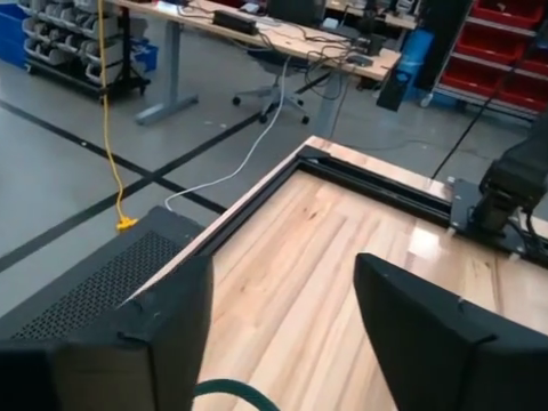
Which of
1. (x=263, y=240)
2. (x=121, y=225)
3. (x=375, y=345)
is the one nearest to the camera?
(x=375, y=345)

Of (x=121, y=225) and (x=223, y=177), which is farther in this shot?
(x=223, y=177)

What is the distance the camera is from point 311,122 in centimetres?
322.6

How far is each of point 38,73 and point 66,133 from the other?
3.579 feet

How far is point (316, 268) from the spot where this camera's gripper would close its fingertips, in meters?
0.441

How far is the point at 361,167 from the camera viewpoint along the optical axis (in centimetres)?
80.3

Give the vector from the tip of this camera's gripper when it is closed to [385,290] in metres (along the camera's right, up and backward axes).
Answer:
(0.022, 0.000, 0.023)

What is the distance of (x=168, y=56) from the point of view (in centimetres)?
268.2

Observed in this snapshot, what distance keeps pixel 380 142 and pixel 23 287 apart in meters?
2.745

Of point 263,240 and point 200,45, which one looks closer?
point 263,240

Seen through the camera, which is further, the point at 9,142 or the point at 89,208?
the point at 9,142

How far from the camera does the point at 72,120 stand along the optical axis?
97.75 inches

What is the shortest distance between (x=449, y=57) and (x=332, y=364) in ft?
14.047

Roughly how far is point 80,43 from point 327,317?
2.946 metres

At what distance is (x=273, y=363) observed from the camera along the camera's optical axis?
0.405 m

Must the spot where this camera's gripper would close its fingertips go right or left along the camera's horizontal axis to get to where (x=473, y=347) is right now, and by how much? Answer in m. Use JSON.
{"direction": "right", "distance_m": 0.027}

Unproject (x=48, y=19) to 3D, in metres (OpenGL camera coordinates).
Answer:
(-1.655, 1.363, -2.605)

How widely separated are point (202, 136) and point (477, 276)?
7.622ft

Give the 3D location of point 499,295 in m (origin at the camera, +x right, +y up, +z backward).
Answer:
(0.342, -0.136, -0.576)

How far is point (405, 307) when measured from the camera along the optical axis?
78 mm

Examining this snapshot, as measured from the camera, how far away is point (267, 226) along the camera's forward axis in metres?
0.598

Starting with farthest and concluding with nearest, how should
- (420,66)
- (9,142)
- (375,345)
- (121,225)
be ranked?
1. (420,66)
2. (9,142)
3. (121,225)
4. (375,345)

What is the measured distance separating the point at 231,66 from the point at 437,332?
14.156 feet

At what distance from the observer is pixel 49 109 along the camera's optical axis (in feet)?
8.320

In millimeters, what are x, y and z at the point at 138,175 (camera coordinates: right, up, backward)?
(-794, 177, -2121)

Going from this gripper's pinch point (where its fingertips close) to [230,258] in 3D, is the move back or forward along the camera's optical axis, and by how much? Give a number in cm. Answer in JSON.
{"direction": "forward", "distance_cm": 41.3}

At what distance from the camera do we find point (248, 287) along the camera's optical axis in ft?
1.600
